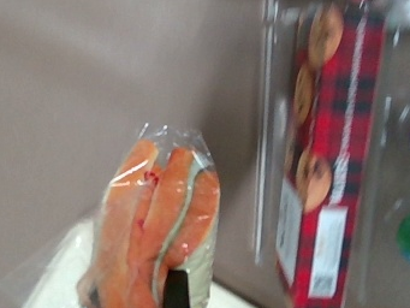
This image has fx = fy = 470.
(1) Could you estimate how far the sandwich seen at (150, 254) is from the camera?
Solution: 15.1 centimeters
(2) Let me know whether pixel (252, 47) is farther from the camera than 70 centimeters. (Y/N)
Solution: N
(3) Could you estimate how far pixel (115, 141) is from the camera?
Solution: 45.7 centimeters
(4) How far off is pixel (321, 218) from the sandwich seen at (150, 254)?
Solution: 23.4 centimeters
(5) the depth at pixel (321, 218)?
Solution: 36.0 centimeters
